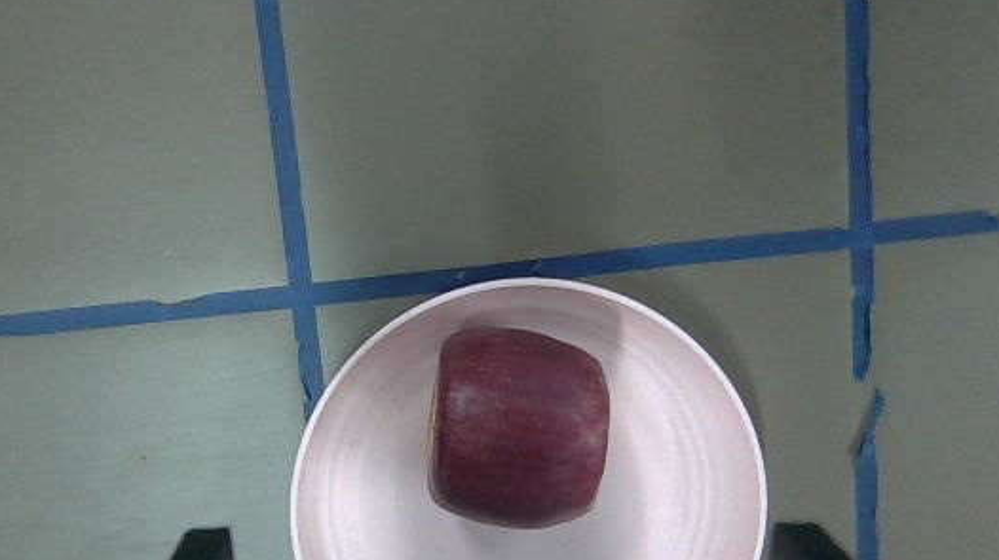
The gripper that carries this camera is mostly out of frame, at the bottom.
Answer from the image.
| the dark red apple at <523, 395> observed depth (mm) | 314 |
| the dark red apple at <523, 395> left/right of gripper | right |
